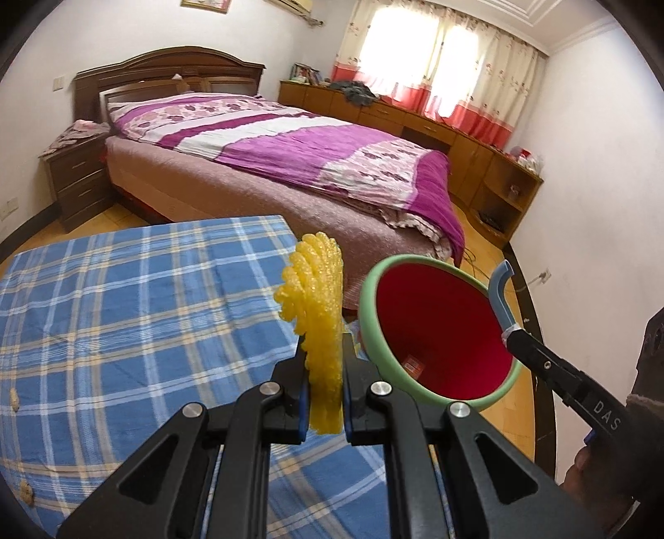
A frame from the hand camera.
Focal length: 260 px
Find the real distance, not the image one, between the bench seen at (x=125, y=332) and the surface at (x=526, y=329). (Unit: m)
about 1.82 m
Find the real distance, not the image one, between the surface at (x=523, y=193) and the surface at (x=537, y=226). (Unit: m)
about 0.52 m
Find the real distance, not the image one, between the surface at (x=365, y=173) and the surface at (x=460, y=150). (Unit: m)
about 2.27 m
